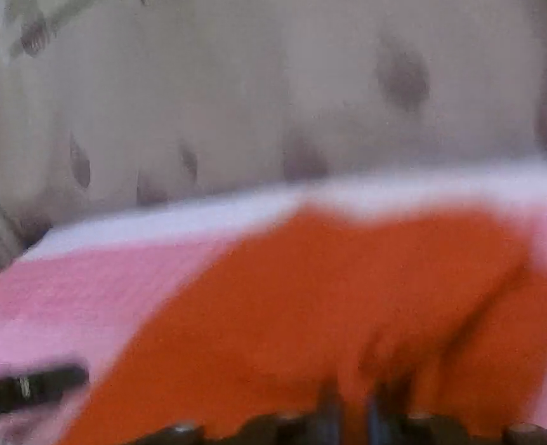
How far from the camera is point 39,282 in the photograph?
1.966 ft

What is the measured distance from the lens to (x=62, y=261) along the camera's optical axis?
0.638 meters

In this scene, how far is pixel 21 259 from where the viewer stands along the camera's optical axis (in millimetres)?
748

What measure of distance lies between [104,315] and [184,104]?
26.4cm

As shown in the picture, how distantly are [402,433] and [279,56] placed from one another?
0.455 m

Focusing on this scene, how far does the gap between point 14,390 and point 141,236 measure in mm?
392

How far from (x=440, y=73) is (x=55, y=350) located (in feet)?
1.480

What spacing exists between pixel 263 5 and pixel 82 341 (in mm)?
373

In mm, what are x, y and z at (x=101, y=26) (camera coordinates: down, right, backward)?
(-259, -232, -560)

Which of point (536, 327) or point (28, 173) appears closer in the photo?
point (536, 327)

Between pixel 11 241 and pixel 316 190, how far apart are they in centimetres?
61.8

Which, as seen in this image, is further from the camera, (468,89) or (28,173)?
(28,173)

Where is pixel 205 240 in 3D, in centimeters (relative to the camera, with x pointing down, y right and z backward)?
(1.9, -7.3, -50.8)

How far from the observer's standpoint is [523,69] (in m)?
0.379

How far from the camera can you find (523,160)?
41.9cm

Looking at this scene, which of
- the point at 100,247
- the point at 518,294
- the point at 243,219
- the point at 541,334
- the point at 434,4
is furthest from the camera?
the point at 100,247

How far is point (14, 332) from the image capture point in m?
0.486

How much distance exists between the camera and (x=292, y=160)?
0.541 meters

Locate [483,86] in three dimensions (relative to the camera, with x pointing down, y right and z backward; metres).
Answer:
(-0.134, 0.193, -0.406)

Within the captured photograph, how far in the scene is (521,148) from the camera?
41.5cm

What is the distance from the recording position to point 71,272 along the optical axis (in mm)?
582

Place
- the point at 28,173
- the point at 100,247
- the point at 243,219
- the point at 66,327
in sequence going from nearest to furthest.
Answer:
the point at 66,327, the point at 243,219, the point at 100,247, the point at 28,173
